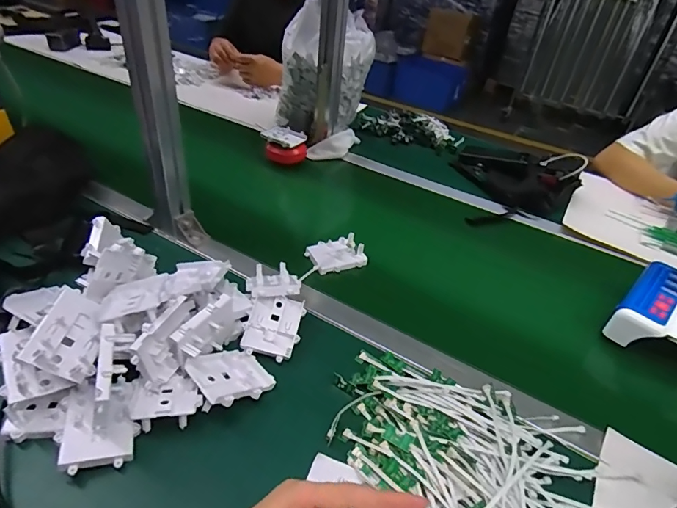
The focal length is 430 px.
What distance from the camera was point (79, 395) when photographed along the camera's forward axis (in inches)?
16.51

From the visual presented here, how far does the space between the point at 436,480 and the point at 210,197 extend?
85.9 centimetres

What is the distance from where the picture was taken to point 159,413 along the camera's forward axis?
0.409 metres

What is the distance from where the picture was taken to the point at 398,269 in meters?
1.080

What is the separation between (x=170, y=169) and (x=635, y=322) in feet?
2.168

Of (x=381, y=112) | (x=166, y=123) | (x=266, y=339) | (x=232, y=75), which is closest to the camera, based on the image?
(x=266, y=339)

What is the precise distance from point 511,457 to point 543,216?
1.853 ft

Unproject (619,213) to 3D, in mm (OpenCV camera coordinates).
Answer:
(587, -85, 891)

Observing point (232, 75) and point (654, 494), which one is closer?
point (654, 494)

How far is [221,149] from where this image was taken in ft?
3.520

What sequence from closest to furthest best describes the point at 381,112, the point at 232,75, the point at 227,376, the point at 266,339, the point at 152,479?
the point at 152,479, the point at 227,376, the point at 266,339, the point at 381,112, the point at 232,75

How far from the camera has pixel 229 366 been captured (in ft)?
1.547

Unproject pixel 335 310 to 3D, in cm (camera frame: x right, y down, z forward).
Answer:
(-0.4, 7.3, 55.4)

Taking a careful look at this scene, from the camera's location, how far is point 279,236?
1123mm

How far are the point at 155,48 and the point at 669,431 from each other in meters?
0.817

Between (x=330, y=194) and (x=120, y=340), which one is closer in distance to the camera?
(x=120, y=340)

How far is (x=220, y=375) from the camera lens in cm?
45.1

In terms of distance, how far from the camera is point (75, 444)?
1.277ft

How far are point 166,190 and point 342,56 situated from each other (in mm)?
471

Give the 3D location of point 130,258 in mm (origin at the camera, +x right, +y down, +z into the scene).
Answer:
(-234, 5, 480)

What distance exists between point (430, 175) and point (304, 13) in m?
0.432

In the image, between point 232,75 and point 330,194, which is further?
point 232,75

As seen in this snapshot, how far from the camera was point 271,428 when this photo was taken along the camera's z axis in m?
0.464
